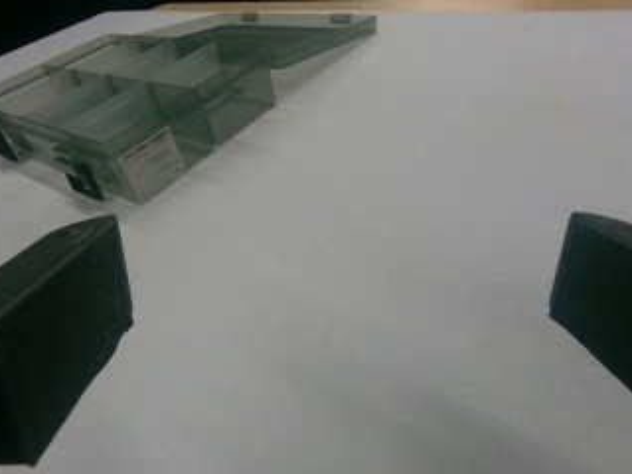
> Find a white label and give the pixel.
x=149, y=155
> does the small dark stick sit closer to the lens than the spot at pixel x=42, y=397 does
not in frame
